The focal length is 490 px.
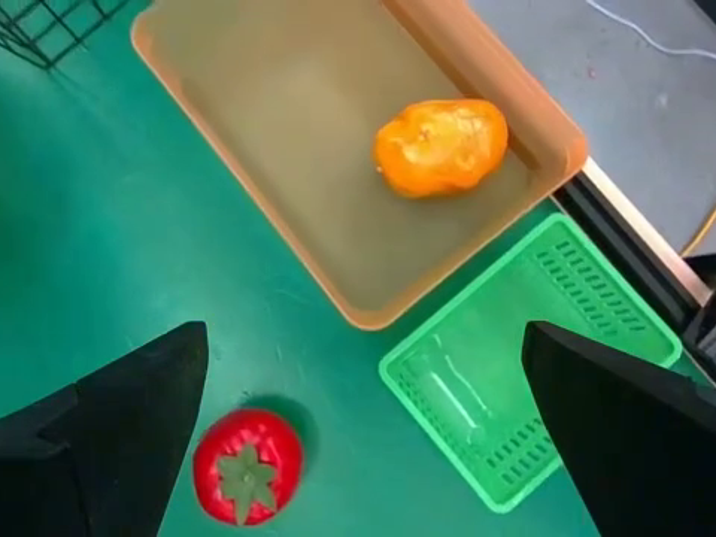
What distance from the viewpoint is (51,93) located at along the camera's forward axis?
1.191ft

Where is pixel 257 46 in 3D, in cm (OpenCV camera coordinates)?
(-7.9, -17.3, 37.3)

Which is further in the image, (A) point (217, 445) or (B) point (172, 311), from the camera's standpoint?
(B) point (172, 311)

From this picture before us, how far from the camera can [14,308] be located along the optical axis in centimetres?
34.2

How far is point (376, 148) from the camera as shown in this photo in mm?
325

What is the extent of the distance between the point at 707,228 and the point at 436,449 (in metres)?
1.221

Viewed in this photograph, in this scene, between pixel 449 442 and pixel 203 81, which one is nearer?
pixel 449 442

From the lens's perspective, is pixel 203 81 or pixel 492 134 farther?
pixel 203 81

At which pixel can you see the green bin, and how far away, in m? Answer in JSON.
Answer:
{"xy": [481, 358], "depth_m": 0.349}

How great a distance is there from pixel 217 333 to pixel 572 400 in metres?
0.289

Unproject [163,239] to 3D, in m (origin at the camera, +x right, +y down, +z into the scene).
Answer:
(-0.145, -0.022, 0.353)

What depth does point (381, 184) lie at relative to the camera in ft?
1.194

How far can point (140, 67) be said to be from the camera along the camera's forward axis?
1.208 ft

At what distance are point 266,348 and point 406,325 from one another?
10.2cm

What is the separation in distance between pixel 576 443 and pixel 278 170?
306 mm

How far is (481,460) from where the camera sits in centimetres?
32.0

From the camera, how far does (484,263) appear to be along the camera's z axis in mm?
361

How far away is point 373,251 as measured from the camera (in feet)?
1.174
